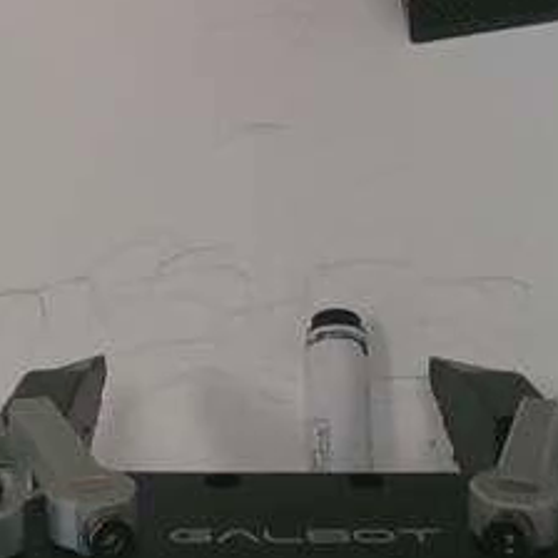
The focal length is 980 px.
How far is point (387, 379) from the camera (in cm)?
24.6
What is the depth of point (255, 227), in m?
0.280
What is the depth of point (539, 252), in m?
0.257
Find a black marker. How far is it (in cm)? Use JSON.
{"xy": [335, 394], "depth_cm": 23.6}
